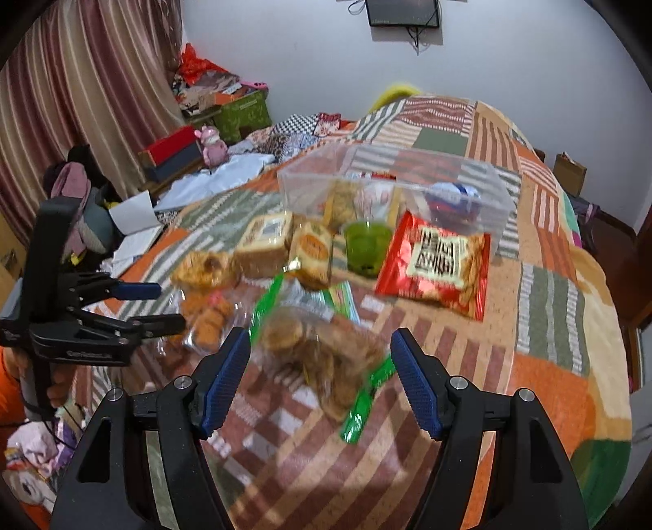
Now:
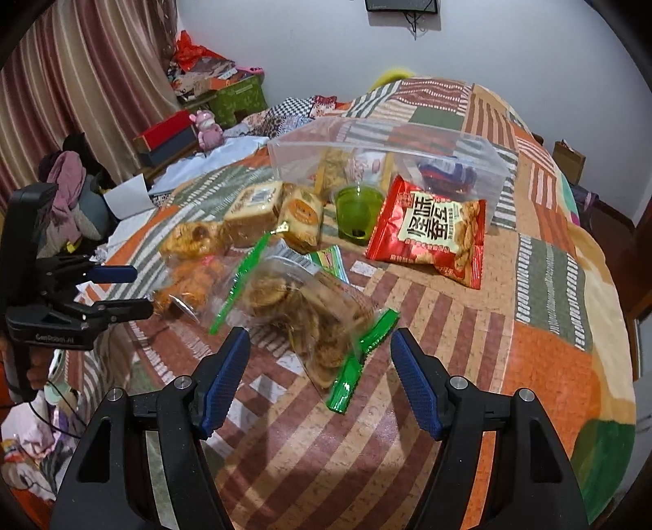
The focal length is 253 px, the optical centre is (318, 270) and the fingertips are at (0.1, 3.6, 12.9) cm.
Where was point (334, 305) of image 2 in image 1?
[347, 347]
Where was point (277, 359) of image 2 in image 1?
[292, 394]
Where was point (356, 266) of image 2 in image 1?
[366, 301]
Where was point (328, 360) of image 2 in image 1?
[342, 398]
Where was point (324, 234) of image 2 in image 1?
[333, 267]
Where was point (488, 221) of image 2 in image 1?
[493, 252]
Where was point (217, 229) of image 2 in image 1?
[229, 261]
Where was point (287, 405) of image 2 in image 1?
[303, 437]
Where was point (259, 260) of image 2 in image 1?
[275, 303]
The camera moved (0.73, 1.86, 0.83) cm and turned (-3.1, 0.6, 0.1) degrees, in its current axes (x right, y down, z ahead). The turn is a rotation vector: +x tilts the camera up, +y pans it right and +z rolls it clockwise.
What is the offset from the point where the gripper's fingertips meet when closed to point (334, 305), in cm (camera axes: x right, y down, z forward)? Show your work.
Match in image 1: (347, 347)
Lens distortion: too large to triangulate
Depth ~ 13.9 cm
Right of the camera = (x - centre x) * depth / focal length = (334 - 318) * 13.9 / 253 = 0.9 cm
Down from the camera = (y - centre y) * depth / focal length = (305 - 270) * 13.9 / 253 = 1.9 cm
Offset = (right, down, depth) - fingertips = (0.9, 1.9, 13.9) - (0.1, 3.6, 12.9) = (0.8, -1.7, 1.0) cm
Between the fingers? maybe
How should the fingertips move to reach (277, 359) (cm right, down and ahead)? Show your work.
Match in image 1: (292, 394)
Lens distortion: too large to triangulate
Depth ~ 15.4 cm
Right of the camera ~ -2.6 cm
Down from the camera ~ 5.7 cm
Offset = (right, down, depth) - fingertips = (-2.6, 5.7, 15.4) - (0.1, 3.6, 12.9) = (-2.7, 2.1, 2.5) cm
Between the fingers? no
